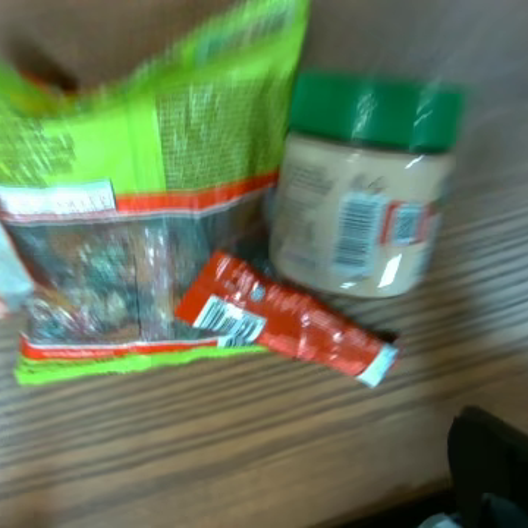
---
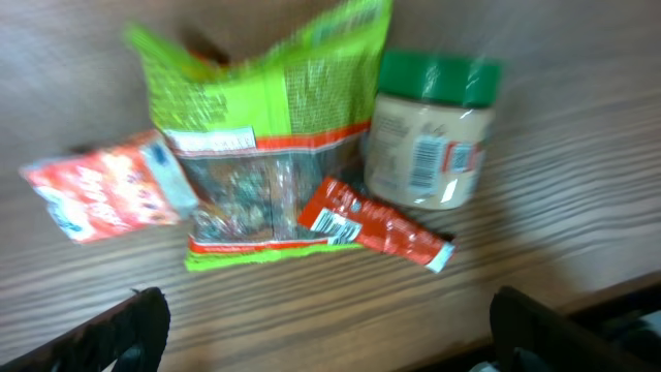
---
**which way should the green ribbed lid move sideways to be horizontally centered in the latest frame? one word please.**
Left.

